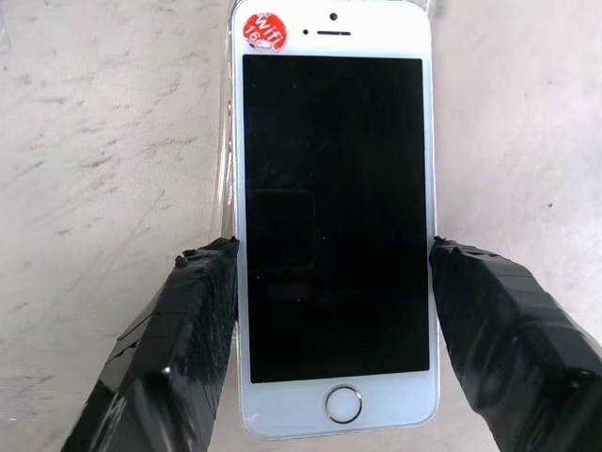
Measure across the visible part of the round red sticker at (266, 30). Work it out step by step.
Actual size ≈ 1.1 cm
Opposite edges: (244, 27), (286, 34)
Size in pixels = √((286 − 244)² + (34 − 27)²) = 43 px
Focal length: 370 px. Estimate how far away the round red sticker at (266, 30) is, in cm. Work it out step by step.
Depth = focal length × actual size ÷ size in pixels = 370 × 1.1 ÷ 43 = 9.5 cm
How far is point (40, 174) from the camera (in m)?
0.10
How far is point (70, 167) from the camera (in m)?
0.10
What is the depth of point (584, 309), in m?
0.12
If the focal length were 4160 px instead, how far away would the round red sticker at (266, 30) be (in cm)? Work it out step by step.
Depth = focal length × actual size ÷ size in pixels = 4160 × 1.1 ÷ 43 = 106.4 cm
